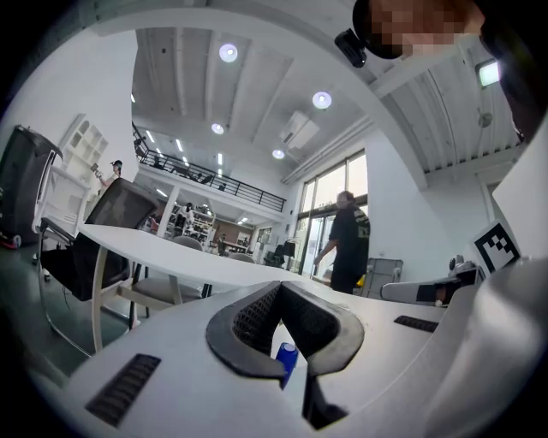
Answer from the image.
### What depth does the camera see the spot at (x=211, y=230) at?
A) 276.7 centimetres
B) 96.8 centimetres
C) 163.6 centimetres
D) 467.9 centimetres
D

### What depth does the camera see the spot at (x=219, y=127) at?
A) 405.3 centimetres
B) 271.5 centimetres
A

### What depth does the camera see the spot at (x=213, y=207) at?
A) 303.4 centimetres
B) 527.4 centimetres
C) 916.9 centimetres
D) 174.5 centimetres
B

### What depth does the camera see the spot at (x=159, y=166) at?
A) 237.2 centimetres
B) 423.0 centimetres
B

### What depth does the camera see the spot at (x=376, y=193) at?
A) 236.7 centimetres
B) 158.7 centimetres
A

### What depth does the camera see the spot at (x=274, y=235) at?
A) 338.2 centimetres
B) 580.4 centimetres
B

